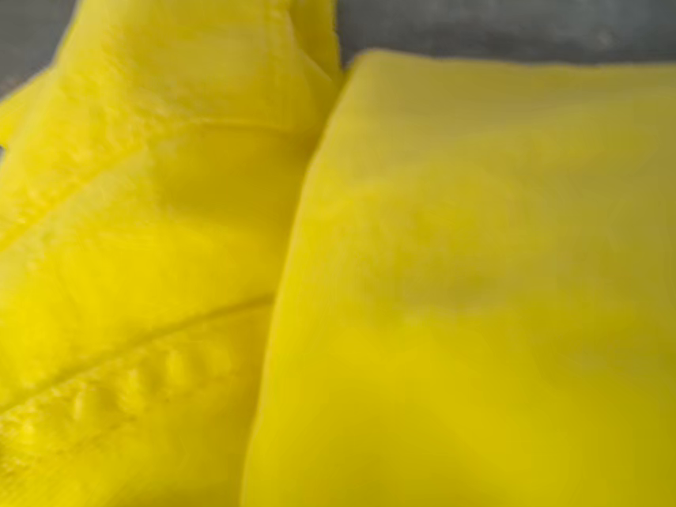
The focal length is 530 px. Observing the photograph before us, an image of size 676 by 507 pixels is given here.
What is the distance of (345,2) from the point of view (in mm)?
268

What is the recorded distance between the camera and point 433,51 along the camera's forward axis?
25.2cm

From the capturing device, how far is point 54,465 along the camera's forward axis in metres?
0.10

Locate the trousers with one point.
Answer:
(455, 355)

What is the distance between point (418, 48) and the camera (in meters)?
0.25

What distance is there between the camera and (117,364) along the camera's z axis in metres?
0.10

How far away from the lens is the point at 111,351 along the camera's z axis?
0.355 ft

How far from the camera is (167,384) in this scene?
0.356ft

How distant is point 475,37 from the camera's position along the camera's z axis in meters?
0.25
